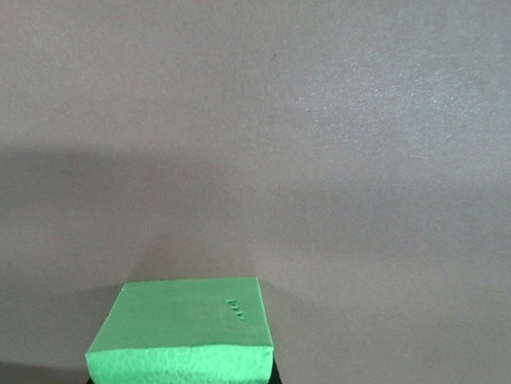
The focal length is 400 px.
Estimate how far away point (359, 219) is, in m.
0.174
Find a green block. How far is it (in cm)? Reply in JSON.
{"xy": [181, 354], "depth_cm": 11.8}
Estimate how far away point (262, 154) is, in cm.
16.9
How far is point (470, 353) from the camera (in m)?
0.186
